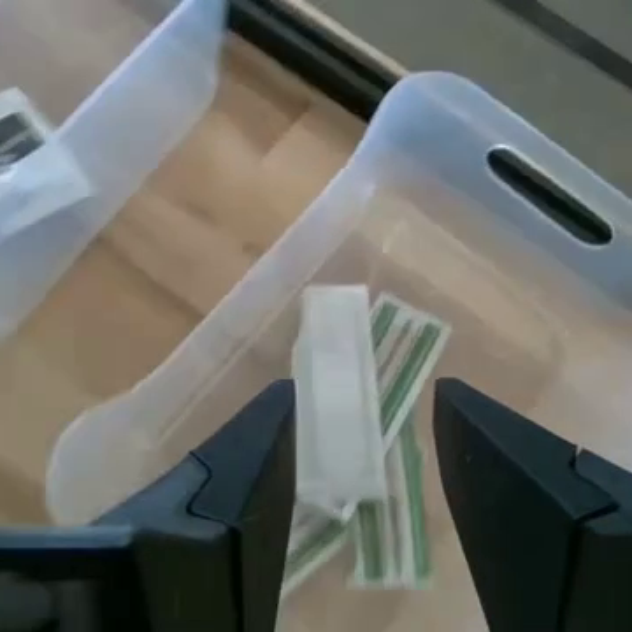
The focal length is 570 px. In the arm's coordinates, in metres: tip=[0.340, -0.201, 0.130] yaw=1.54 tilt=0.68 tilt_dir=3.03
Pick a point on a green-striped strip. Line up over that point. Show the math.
Green-striped strip: at (392, 446)
Spot straight below the gripper: (326, 457)
Offset right in the image ~ 0.028 m
Offset up in the image ~ 0.005 m
Image right, in the arm's axes = (cos(yaw), sin(yaw)) = (cos(1.54), sin(1.54)) = (0.031, 1.000)
Image up, in the arm's axes = (-sin(yaw), cos(yaw)) = (-1.000, 0.031)
Move = offset right * image right + offset up * image up = 0.028 * (0.031, 1.000) + 0.005 * (-1.000, 0.031) = (-0.004, 0.028) m
New position = tip + move = (0.340, -0.201) + (-0.004, 0.028) = (0.336, -0.173) m
Length of the move = sqrt((-0.004)**2 + 0.028**2) = 0.028 m
Lined up already (within 0.02 m)? 0.028 >= 0.02, so no
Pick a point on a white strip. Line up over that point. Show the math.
White strip: at (336, 395)
Spot straight below the gripper: (326, 457)
Offset right in the image ~ 0.003 m
Offset up in the image ~ 0.024 m
Image right, in the arm's axes = (cos(yaw), sin(yaw)) = (cos(1.54), sin(1.54)) = (0.031, 1.000)
Image up, in the arm's axes = (-sin(yaw), cos(yaw)) = (-1.000, 0.031)
Move = offset right * image right + offset up * image up = 0.003 * (0.031, 1.000) + 0.024 * (-1.000, 0.031) = (-0.024, 0.004) m
New position = tip + move = (0.340, -0.201) + (-0.024, 0.004) = (0.316, -0.197) m
Length of the move = sqrt((-0.024)**2 + 0.004**2) = 0.024 m
Lined up already (within 0.02 m)? 0.024 >= 0.02, so no
